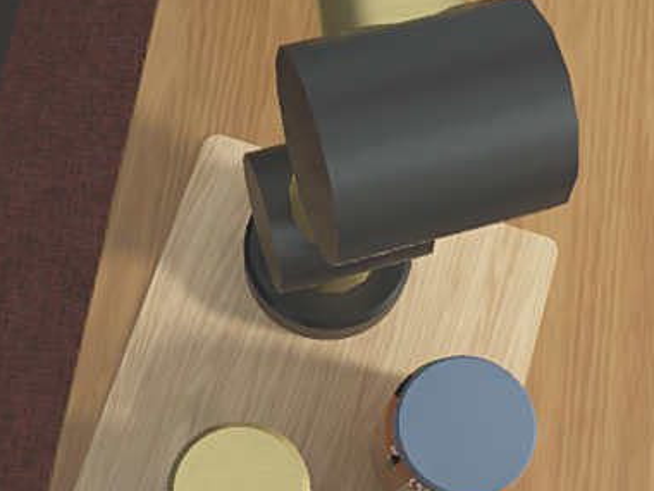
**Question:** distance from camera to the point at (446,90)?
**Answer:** approx. 361 millimeters

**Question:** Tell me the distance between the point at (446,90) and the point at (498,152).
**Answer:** approx. 27 millimeters

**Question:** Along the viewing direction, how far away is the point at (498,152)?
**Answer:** approx. 365 millimeters

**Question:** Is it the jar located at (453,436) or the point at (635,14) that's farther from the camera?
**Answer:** the point at (635,14)

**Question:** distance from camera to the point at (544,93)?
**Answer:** approx. 365 millimeters

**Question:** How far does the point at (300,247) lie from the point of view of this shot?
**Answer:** approx. 569 millimeters

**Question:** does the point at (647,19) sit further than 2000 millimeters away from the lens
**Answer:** nope

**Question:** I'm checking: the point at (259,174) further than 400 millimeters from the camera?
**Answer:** yep

